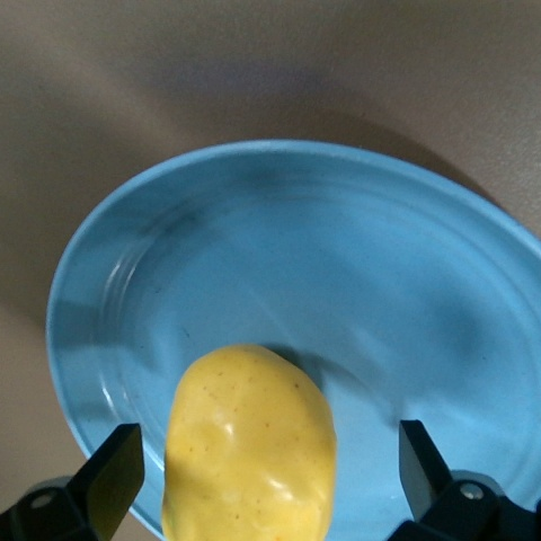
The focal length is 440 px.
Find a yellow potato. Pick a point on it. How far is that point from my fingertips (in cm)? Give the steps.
Where the fingertips would meet: pixel (271, 431), depth ≈ 16.4 cm
Yellow potato: pixel (250, 448), depth ≈ 12.7 cm
Forward = object depth − fingertip depth = 12.7 − 16.4 = -3.7 cm
Right of the fingertips ≈ -0.4 cm
Down from the fingertips ≈ -0.9 cm
Total distance = √(forward² + right² + down²) = √((-3.7)² + (-0.4)² + (-0.9)²) = 3.8 cm
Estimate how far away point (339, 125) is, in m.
0.128
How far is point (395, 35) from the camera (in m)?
0.116
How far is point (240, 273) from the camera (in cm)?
14.9
